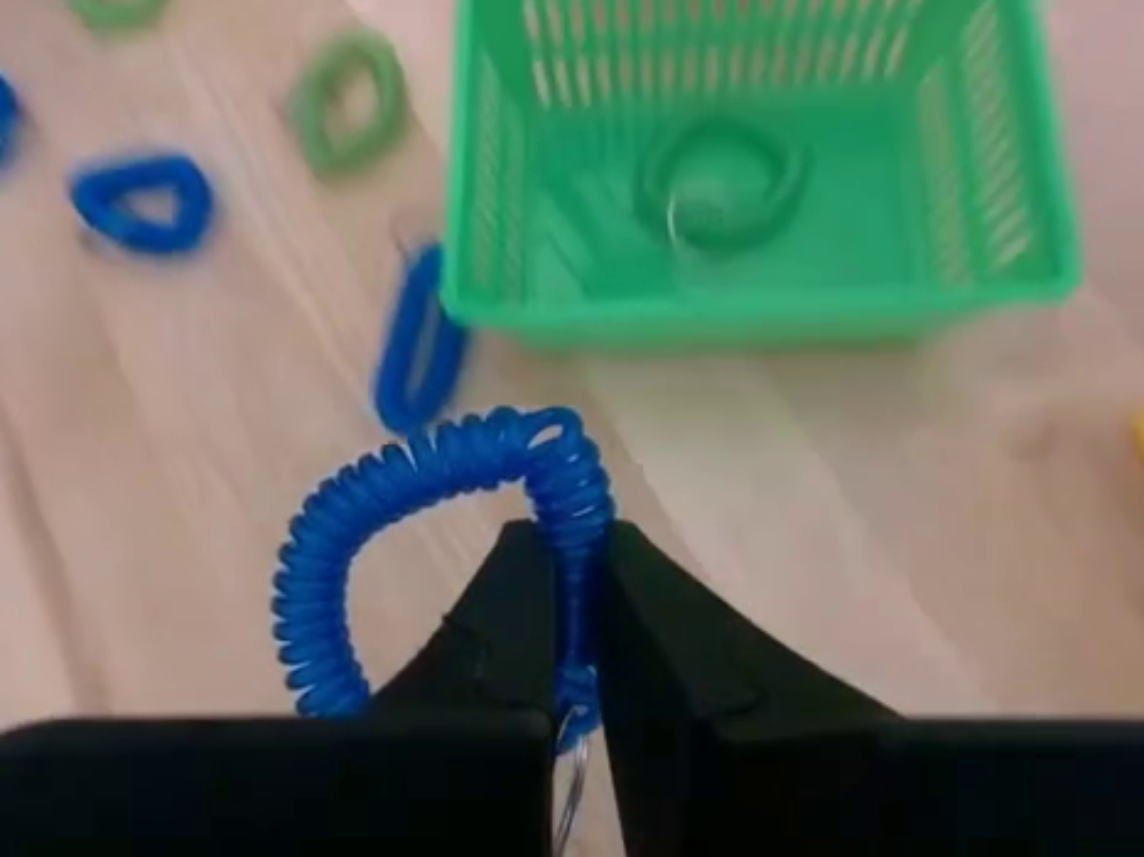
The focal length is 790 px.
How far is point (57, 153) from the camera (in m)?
0.320
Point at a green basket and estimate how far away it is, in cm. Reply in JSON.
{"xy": [762, 168], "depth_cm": 26.0}
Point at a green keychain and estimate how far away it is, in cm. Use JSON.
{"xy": [357, 55], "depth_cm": 30.3}
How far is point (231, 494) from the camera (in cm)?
26.7
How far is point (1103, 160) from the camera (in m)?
0.241
